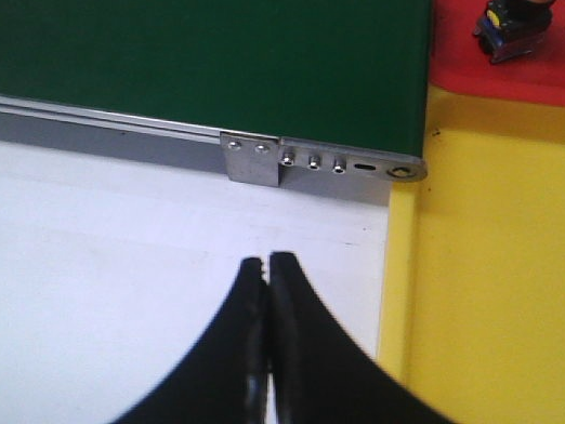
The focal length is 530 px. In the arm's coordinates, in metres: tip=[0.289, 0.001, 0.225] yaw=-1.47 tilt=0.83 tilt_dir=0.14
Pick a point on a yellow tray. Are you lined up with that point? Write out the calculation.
Yellow tray: pixel (497, 329)
Going straight down, the gripper lands at: (291, 375)
Gap right in the picture ≈ 0.117 m
Gap up in the picture ≈ 0.023 m
Picture right, in the arm's axes = (cos(yaw), sin(yaw)) = (cos(-1.47), sin(-1.47)) = (0.101, -0.995)
Picture up, in the arm's axes = (-sin(yaw), cos(yaw)) = (0.995, 0.101)
Move = gap right × picture right + gap up × picture up = 0.117 × (0.101, -0.995) + 0.023 × (0.995, 0.101) = (0.035, -0.114) m
New position = tip + move = (0.289, 0.001) + (0.035, -0.114) = (0.324, -0.113) m
Distance to move = √(0.035² + (-0.114)²) = 0.119 m
Lined up (within 0.02 m)? 0.119 ≥ 0.02, so no
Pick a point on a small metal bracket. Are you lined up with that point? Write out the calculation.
Small metal bracket: pixel (251, 158)
Going straight down, the gripper lands at: (291, 375)
Gap right in the picture ≈ -0.020 m
Gap up in the picture ≈ 0.114 m
Picture right, in the arm's axes = (cos(yaw), sin(yaw)) = (cos(-1.47), sin(-1.47)) = (0.101, -0.995)
Picture up, in the arm's axes = (-sin(yaw), cos(yaw)) = (0.995, 0.101)
Move = gap right × picture right + gap up × picture up = -0.020 × (0.101, -0.995) + 0.114 × (0.995, 0.101) = (0.111, 0.031) m
New position = tip + move = (0.289, 0.001) + (0.111, 0.031) = (0.400, 0.032) m
Distance to move = √(0.111² + 0.031²) = 0.115 m
Lined up (within 0.02 m)? 0.115 ≥ 0.02, so no
